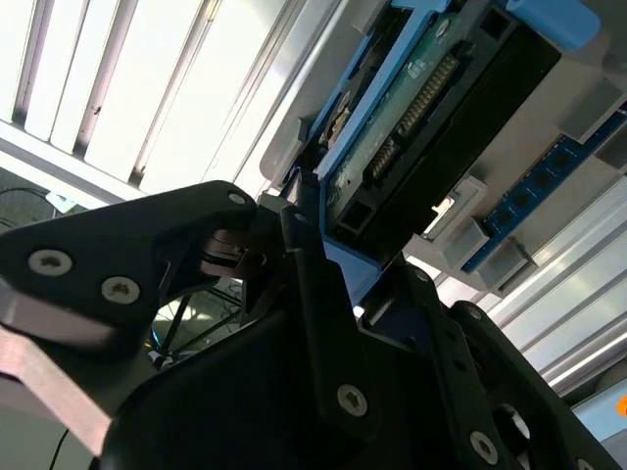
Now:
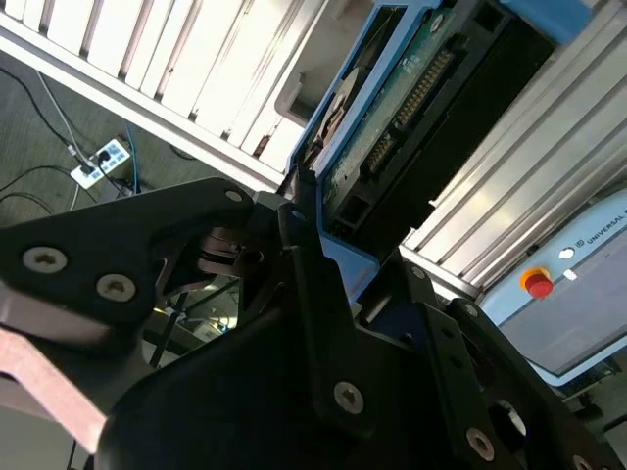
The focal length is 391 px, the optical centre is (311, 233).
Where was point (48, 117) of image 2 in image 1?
hidden
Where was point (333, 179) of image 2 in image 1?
moved
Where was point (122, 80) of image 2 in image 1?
[22, 126]
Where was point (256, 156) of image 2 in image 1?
hidden
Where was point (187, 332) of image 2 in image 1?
hidden
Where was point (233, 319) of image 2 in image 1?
hidden
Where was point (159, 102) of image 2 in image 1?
[81, 159]
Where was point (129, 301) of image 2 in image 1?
on the gripper
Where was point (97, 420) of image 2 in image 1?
on the gripper
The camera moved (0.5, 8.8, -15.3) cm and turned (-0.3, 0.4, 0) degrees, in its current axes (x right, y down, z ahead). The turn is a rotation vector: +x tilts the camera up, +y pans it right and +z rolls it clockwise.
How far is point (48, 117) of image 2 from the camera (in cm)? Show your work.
Match in image 1: hidden, so can't triangulate
Depth ≈ 127.3 cm
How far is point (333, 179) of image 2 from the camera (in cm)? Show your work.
Match in image 1: it moved, so can't triangulate
Depth ≈ 14.6 cm
